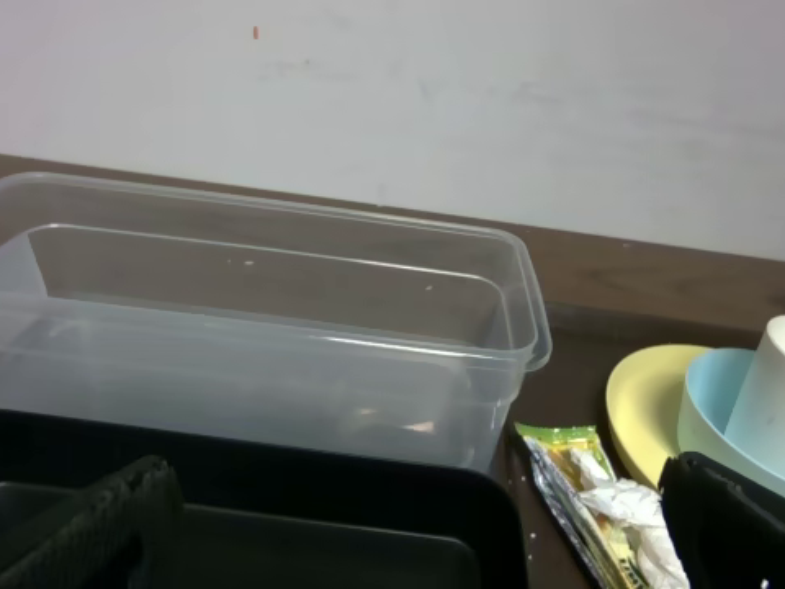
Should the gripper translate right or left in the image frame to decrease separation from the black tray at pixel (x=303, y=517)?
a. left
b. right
a
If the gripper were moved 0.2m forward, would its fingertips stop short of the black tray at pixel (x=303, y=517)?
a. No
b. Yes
a
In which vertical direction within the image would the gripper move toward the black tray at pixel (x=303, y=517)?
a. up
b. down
b
